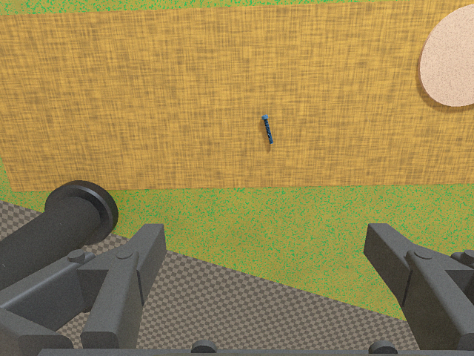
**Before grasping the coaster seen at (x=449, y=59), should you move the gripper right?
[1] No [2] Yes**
[2] Yes

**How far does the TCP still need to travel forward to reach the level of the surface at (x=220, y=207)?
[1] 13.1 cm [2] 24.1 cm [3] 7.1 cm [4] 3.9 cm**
[2] 24.1 cm

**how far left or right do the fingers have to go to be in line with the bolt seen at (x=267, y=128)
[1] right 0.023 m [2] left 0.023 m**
[1] right 0.023 m

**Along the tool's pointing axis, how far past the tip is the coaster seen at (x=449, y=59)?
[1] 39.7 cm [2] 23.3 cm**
[2] 23.3 cm

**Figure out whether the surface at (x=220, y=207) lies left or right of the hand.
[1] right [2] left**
[2] left

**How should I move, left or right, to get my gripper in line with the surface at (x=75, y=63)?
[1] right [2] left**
[2] left

